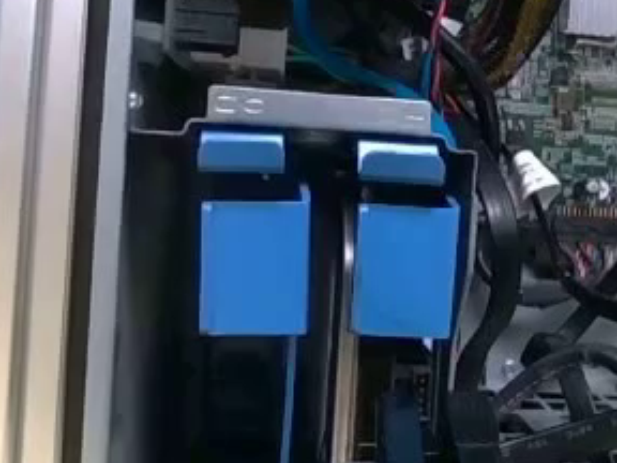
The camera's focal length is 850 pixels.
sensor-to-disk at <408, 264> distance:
166 millimeters
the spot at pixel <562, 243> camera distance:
304 millimeters
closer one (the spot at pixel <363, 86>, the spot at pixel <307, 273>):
The spot at pixel <307, 273>
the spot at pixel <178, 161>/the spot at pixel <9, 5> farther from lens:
The spot at pixel <9, 5>
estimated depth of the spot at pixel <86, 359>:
153 millimeters
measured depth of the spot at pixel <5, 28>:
312 millimeters
